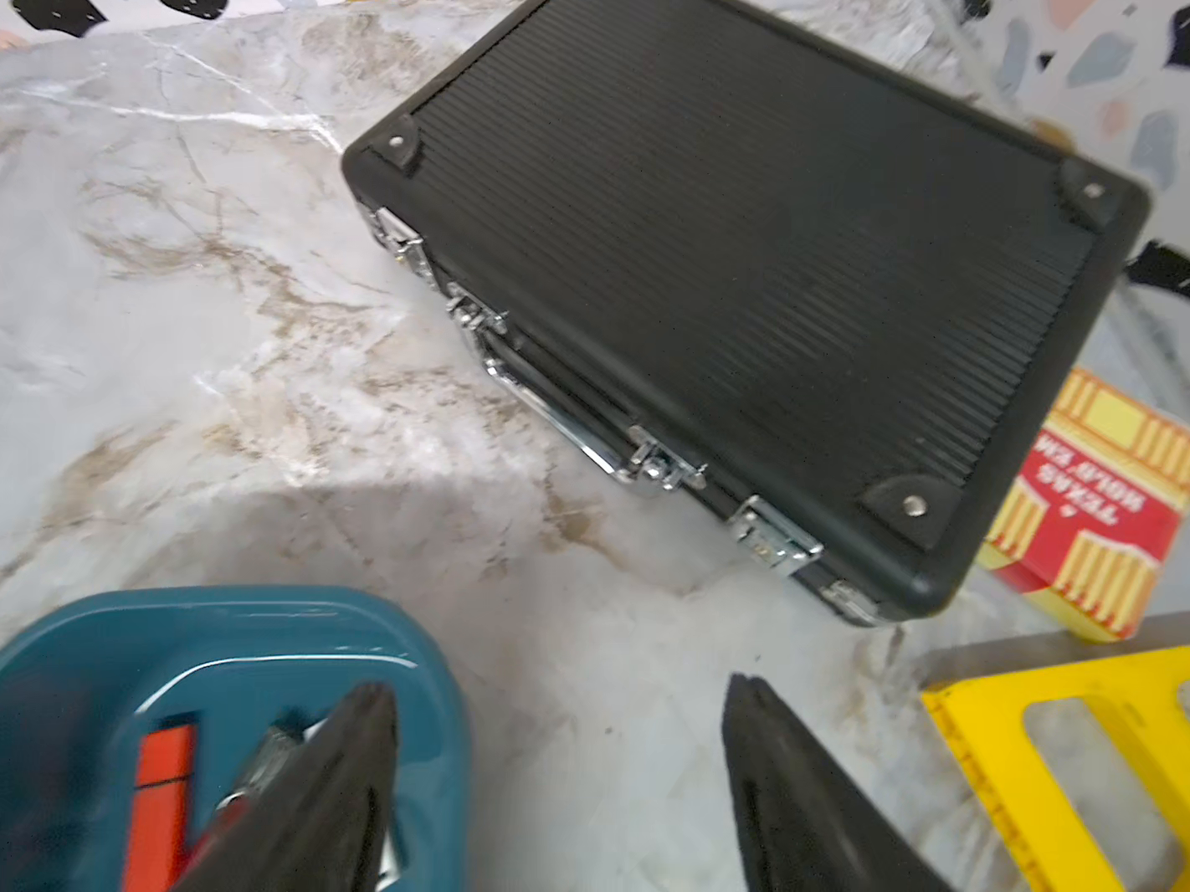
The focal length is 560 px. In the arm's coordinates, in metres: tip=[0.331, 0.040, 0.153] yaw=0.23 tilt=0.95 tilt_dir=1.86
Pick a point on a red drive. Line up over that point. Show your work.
Red drive: pixel (163, 793)
Where the gripper would land: (594, 708)
Gap right in the picture ~ -0.157 m
Gap up in the picture ~ -0.028 m
Picture right, in the arm's axes = (cos(yaw), sin(yaw)) = (cos(0.23), sin(0.23)) = (0.974, 0.228)
Picture up, in the arm's axes = (-sin(yaw), cos(yaw)) = (-0.228, 0.974)
Move = gap right * picture right + gap up * picture up = -0.157 * (0.974, 0.228) + (-0.028) * (-0.228, 0.974) = (-0.147, -0.063) m
Goal = tip + move = (0.331, 0.040) + (-0.147, -0.063) = (0.184, -0.023) m
Distance to move = sqrt((-0.147)**2 + (-0.063)**2) = 0.160 m
Lined up before the move (within 0.02 m)? 0.160 >= 0.02, so no
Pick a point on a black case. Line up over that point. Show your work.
Black case: pixel (774, 237)
Where the gripper would land: (594, 708)
Gap right in the picture ~ 0.077 m
Gap up in the picture ~ 0.158 m
Picture right, in the arm's axes = (cos(yaw), sin(yaw)) = (cos(0.23), sin(0.23)) = (0.974, 0.228)
Picture up, in the arm's axes = (-sin(yaw), cos(yaw)) = (-0.228, 0.974)
Move = gap right * picture right + gap up * picture up = 0.077 * (0.974, 0.228) + 0.158 * (-0.228, 0.974) = (0.039, 0.171) m
Goal = tip + move = (0.331, 0.040) + (0.039, 0.171) = (0.370, 0.211) m
Distance to move = sqrt(0.039**2 + 0.171**2) = 0.175 m
Lined up before the move (within 0.02 m)? 0.175 >= 0.02, so no
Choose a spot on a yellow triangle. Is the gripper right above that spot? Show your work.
Yellow triangle: pixel (1163, 739)
Where the gripper would land: (594, 708)
Gap right in the picture ~ 0.193 m
Gap up in the picture ~ -0.007 m
Picture right, in the arm's axes = (cos(yaw), sin(yaw)) = (cos(0.23), sin(0.23)) = (0.974, 0.228)
Picture up, in the arm's axes = (-sin(yaw), cos(yaw)) = (-0.228, 0.974)
Move = gap right * picture right + gap up * picture up = 0.193 * (0.974, 0.228) + (-0.007) * (-0.228, 0.974) = (0.190, 0.037) m
Goal = tip + move = (0.331, 0.040) + (0.190, 0.037) = (0.521, 0.077) m
Distance to move = sqrt(0.190**2 + 0.037**2) = 0.194 m
Lined up (within 0.02 m)? 0.194 >= 0.02, so no
